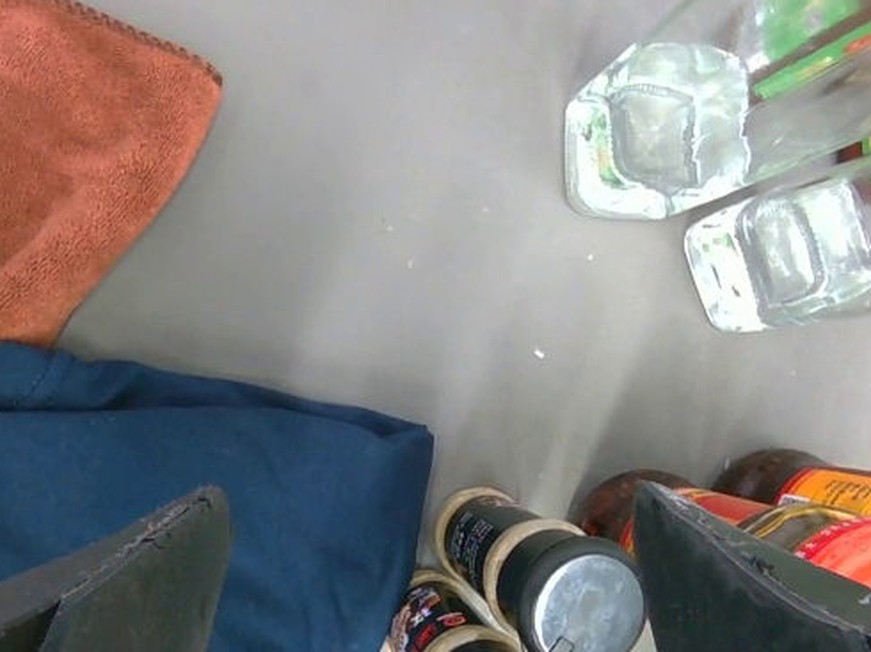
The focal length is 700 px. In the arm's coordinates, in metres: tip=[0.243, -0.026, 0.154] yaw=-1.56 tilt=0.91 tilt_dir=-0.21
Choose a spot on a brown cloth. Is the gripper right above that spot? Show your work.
Brown cloth: at (25, 127)
Spot straight below the gripper: (350, 464)
Gap right in the image ≈ -0.114 m
Gap up in the image ≈ 0.119 m
Image right, in the arm's axes = (cos(yaw), sin(yaw)) = (cos(-1.56), sin(-1.56)) = (0.011, -1.000)
Image up, in the arm's axes = (-sin(yaw), cos(yaw)) = (1.000, 0.011)
Move = gap right * image right + gap up * image up = -0.114 * (0.011, -1.000) + 0.119 * (1.000, 0.011) = (0.118, 0.115) m
Goal = tip + move = (0.243, -0.026) + (0.118, 0.115) = (0.361, 0.089) m
Length of the move = sqrt(0.118^2 + 0.115^2) = 0.165 m
Lined up (within 0.02 m)? 0.165 >= 0.02, so no
